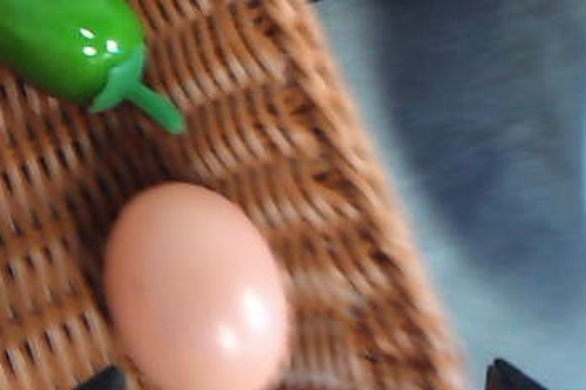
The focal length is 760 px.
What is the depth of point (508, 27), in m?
0.33
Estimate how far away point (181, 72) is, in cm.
21.2
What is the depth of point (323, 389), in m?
0.22
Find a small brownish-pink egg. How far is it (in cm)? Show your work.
Pixel: (193, 283)
Edge pixels: (117, 331), (279, 266)
Apparent size = sqrt((279 - 117)^2 + (331 - 266)^2) = 175 px
Physical size ≈ 4.4 cm
Distance = focal length * physical size / apparent size = 760 * 4.4 / 175 = 19.1 cm
